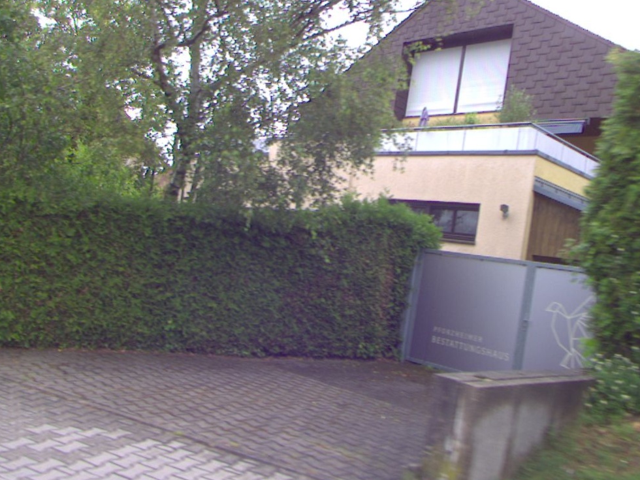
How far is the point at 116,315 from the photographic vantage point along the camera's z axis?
784 centimetres

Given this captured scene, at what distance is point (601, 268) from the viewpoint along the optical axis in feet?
16.7

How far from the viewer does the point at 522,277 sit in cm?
941

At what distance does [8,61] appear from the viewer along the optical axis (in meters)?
7.13

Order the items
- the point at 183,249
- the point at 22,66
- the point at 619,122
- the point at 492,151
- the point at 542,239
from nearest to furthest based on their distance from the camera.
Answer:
the point at 619,122 < the point at 22,66 < the point at 183,249 < the point at 542,239 < the point at 492,151

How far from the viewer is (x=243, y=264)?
28.6 feet

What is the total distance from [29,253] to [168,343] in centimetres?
205

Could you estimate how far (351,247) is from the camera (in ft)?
31.6

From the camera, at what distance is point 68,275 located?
7.50 metres

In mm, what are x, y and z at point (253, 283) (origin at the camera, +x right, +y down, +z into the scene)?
(-914, 574, 8847)

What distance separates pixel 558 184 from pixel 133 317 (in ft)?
27.8

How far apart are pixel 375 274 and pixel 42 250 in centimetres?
482

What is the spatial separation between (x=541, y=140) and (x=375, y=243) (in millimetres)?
4808

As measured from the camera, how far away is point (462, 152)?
12.9 meters

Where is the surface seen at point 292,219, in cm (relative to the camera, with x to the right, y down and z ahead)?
(-36, -27, 856)

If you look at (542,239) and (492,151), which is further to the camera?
(492,151)

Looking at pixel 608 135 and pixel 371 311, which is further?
pixel 371 311

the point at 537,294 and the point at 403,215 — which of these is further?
the point at 403,215

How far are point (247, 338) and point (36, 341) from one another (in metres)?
2.72

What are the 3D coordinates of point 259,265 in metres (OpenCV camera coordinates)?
(-0.83, 0.34, 8.87)

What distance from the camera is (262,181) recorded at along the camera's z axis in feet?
22.9

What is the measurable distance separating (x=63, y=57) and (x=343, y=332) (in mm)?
5406

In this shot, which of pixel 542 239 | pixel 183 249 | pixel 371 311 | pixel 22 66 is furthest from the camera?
pixel 542 239
